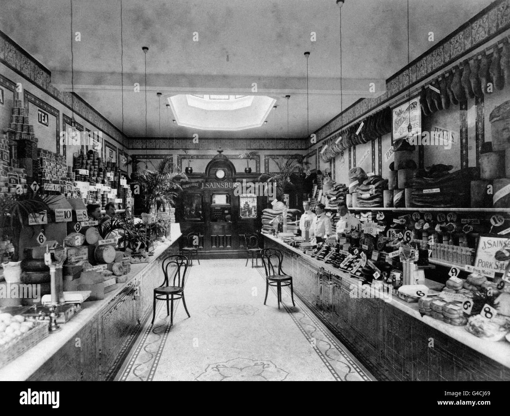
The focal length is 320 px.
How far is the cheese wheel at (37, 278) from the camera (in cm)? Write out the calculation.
Edge pixels: (20, 278), (50, 277)
Physical size ≈ 22.1 cm
Size in pixels = √((50 - 20)² + (278 - 277)²) = 30 px
Distance from the camera = focal length × physical size / size in pixels = 320 × 22.1 / 30 = 235.7 cm
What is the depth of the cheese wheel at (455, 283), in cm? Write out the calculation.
Edge pixels: (445, 283), (463, 283)
Physical size ≈ 13.5 cm
Size in pixels = 463 - 445 = 18 px
Distance from the camera = focal length × physical size / size in pixels = 320 × 13.5 / 18 = 240.0 cm
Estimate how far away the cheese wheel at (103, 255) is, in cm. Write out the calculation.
Edge pixels: (94, 254), (115, 254)
Physical size ≈ 22.4 cm
Size in pixels = 115 - 94 = 21 px
Distance from the camera = focal length × physical size / size in pixels = 320 × 22.4 / 21 = 341.3 cm
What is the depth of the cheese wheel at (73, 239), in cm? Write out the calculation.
Edge pixels: (64, 239), (85, 239)
Physical size ≈ 18.8 cm
Size in pixels = 85 - 64 = 21 px
Distance from the camera = focal length × physical size / size in pixels = 320 × 18.8 / 21 = 286.5 cm
